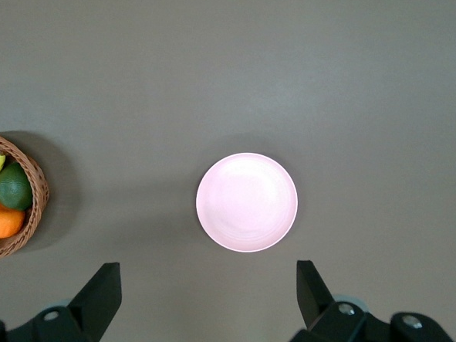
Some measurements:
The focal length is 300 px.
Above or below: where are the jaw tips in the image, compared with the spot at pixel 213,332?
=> In the image, the jaw tips are above the spot at pixel 213,332.
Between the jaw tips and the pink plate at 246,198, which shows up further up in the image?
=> The pink plate at 246,198 is further up in the image.
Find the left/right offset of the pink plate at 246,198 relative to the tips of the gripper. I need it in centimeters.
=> Lining my fingers up with the pink plate at 246,198 takes a sideways move of 5 centimeters to the right.
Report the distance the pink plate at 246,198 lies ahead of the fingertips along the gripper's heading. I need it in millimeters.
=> Counting only the direction the gripper points, the pink plate at 246,198 is ahead of the jaw tips by 429 millimeters.
